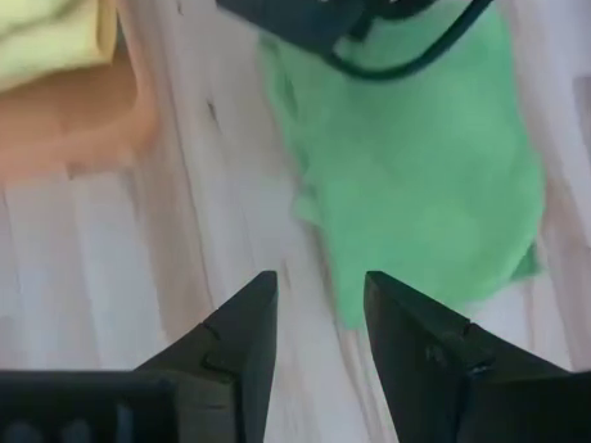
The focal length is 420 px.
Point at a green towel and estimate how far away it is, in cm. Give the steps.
Position in the image: (422, 199)
Edges: (303, 187), (525, 134)
Span in pixels = √((525 - 303)² + (187 - 134)²) = 228 px
Physical span ≈ 15.9 cm
Distance = focal length × physical span / span in pixels = 420 × 15.9 / 228 = 29.3 cm
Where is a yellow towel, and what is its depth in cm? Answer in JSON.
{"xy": [50, 26], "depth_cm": 23.5}
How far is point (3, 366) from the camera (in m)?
0.270
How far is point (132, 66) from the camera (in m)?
0.283
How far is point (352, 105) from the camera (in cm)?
28.5
